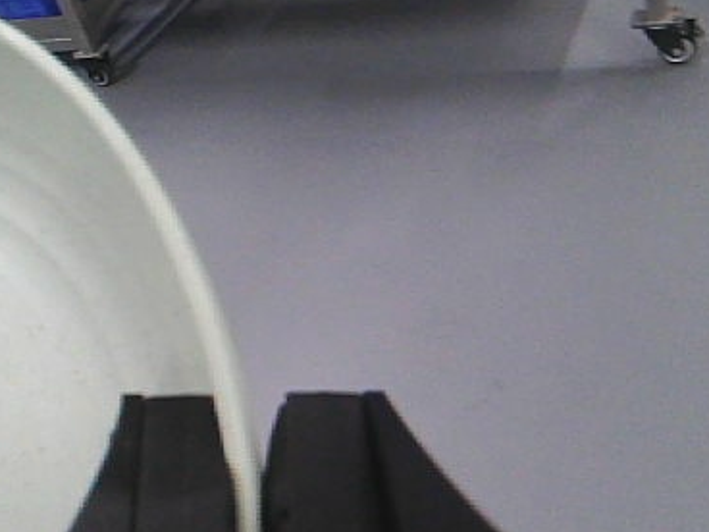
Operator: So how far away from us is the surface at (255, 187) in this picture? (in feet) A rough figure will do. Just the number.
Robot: 6
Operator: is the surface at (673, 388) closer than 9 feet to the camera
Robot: yes
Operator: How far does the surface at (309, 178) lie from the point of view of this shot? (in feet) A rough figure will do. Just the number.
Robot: 6
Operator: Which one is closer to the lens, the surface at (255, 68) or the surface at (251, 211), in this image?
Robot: surface at (251, 211)
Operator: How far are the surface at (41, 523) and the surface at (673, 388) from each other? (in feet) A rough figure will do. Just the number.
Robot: 4
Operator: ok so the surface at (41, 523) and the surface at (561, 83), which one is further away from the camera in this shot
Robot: surface at (561, 83)
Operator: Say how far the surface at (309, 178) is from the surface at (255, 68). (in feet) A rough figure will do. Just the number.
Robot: 2
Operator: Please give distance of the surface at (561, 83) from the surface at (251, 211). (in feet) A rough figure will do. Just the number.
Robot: 2
